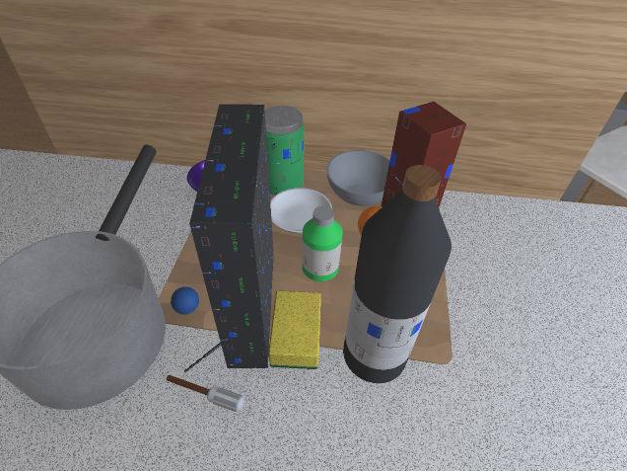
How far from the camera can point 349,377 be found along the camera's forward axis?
56.3 cm

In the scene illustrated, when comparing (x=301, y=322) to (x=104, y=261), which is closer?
(x=301, y=322)

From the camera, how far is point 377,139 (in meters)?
1.11

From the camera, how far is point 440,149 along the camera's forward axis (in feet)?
2.00

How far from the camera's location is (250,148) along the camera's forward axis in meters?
0.44

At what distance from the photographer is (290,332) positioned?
561mm

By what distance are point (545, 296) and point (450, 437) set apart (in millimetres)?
291

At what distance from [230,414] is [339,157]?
1.620ft

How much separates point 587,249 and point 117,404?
776mm

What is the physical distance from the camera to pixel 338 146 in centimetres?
113.5

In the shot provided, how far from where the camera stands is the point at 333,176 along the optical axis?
31.81 inches

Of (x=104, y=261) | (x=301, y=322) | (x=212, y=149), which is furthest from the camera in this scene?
(x=104, y=261)

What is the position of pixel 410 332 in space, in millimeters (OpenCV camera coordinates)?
(108, 108, 470)

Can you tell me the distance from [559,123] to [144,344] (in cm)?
102.6

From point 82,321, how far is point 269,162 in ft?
1.26

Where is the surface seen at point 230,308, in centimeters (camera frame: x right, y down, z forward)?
(-9.1, 8.0, 46.0)

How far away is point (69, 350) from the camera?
1.873ft

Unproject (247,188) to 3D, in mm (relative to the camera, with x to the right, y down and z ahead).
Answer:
(-62, -45, 398)

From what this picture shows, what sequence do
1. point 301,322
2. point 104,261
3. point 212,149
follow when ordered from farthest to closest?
point 104,261 → point 301,322 → point 212,149

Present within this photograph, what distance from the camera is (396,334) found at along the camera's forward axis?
465 millimetres

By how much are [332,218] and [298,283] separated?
5.13 inches

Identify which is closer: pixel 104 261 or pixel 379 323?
pixel 379 323
